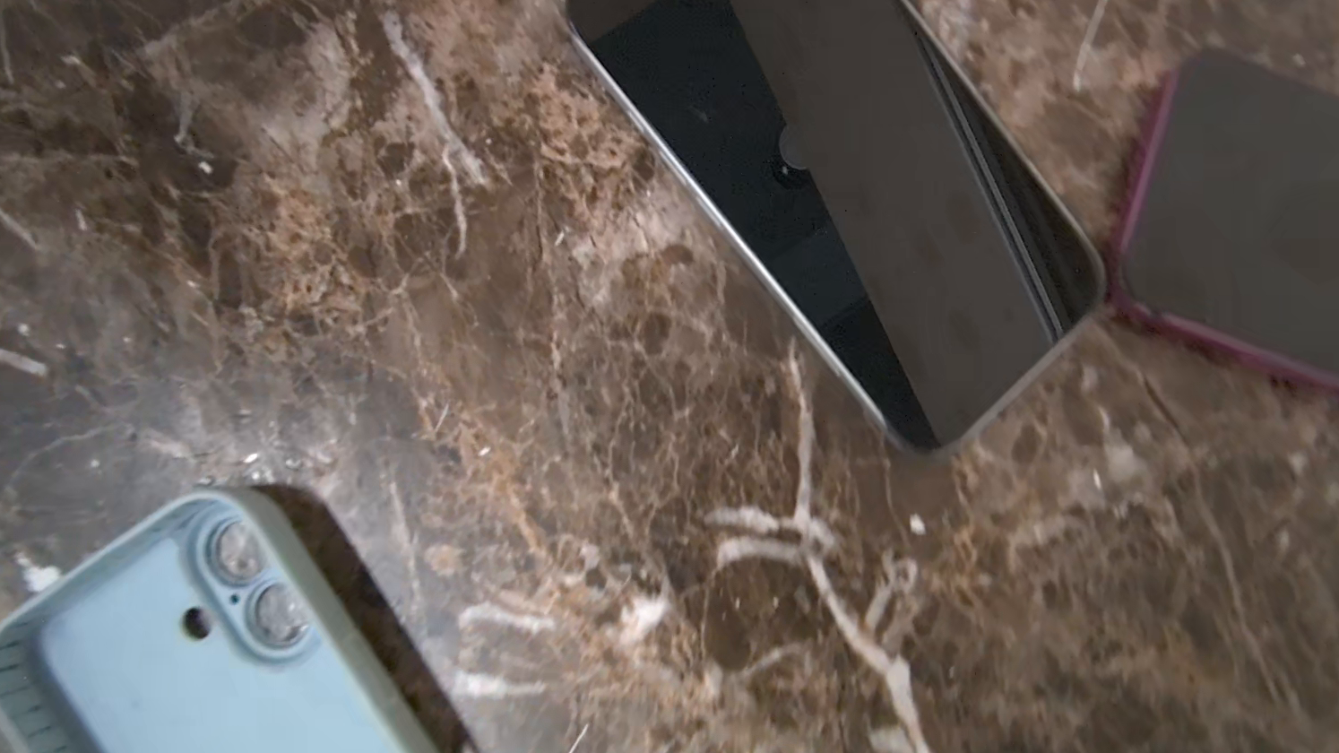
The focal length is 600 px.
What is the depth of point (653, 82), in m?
0.150
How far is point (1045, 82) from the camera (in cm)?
16.6
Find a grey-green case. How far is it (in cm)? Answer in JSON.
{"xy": [216, 739], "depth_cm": 15.1}
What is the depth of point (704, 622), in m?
0.159
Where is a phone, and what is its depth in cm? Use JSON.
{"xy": [754, 37], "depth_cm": 15.4}
